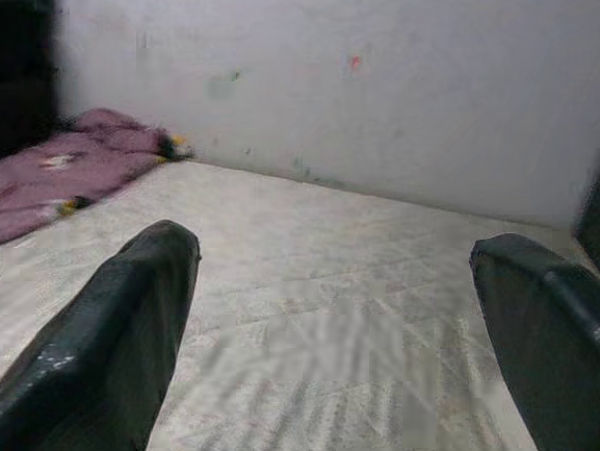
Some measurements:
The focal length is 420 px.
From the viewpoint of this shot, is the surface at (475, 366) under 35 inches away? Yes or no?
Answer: yes
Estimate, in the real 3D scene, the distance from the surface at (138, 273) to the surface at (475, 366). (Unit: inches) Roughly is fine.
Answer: That's roughly 30 inches.
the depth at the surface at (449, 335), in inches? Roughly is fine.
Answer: Maybe 30 inches.
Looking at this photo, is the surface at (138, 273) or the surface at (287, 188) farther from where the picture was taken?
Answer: The surface at (287, 188), by depth.
